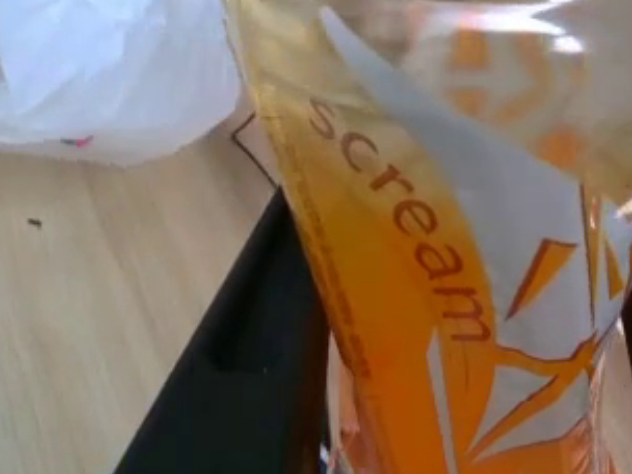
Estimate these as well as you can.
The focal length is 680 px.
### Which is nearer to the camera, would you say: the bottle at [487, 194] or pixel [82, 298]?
bottle at [487, 194]

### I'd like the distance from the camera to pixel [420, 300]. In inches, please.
3.2

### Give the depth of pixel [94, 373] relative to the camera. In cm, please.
27.9

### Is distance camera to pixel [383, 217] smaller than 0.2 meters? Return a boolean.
True

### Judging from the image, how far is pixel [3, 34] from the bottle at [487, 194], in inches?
9.5

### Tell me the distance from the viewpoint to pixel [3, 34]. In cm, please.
26.1

